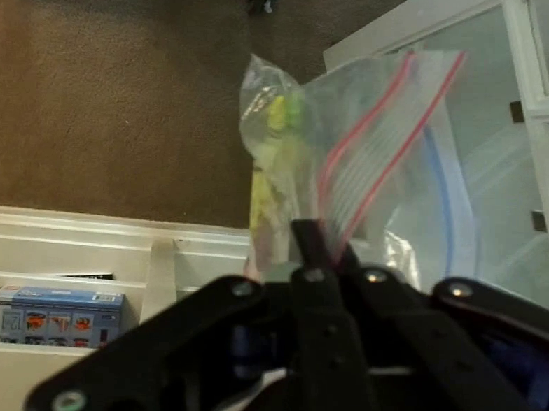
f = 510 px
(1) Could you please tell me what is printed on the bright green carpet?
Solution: The carpet is brown and plain.
(2) How far does pixel (36,343) lie from the point of view of this shot? I need it in inches.
Solution: 29.5 inches
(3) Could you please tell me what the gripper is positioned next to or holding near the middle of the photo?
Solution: The gripper is at the lower edge of some clear plastic zip bags.
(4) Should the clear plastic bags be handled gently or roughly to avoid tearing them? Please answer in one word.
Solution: Gently
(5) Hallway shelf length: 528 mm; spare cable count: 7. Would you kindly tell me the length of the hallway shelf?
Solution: The hallway shelf is 528 mm long.
(6) Tell me which of pixel (227,228) and pixel (522,321) sits nearer to the lens.
Solution: pixel (522,321)
(7) How far does the blue box at (54,314) lie from the point of view of this shot? I need it in inches.
Solution: 29.5 inches
(8) How far away does pixel (234,330) sit from the point where this was shot? I need it in inches.
Solution: 4.6 inches
